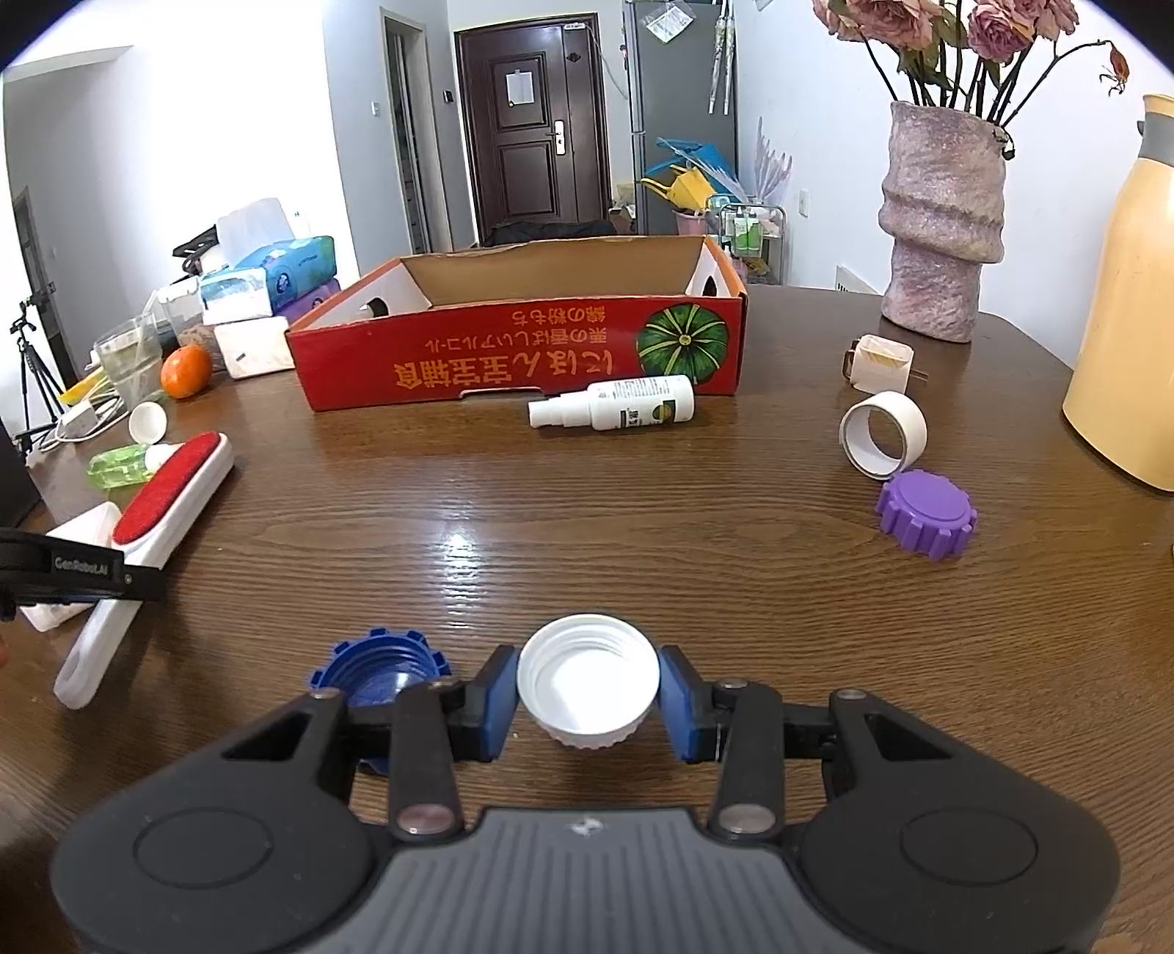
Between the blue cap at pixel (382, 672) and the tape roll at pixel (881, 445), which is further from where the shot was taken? tape roll
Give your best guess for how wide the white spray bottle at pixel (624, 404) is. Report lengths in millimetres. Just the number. 29
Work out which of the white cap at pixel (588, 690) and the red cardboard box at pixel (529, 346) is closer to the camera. white cap
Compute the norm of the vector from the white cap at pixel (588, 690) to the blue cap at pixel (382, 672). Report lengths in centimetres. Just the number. 9.6
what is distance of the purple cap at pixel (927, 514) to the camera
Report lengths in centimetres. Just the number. 22.6
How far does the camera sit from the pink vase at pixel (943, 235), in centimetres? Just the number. 37.2
